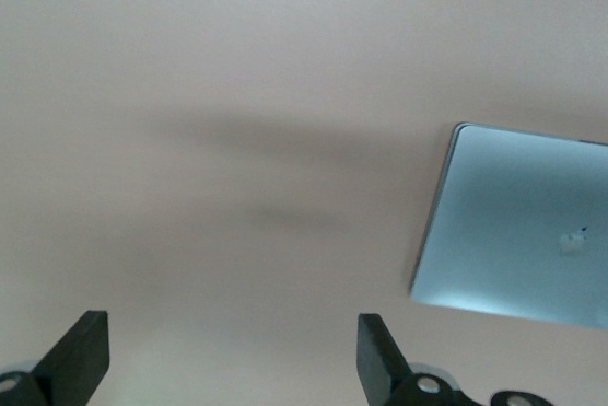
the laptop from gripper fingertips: 41.0 centimeters
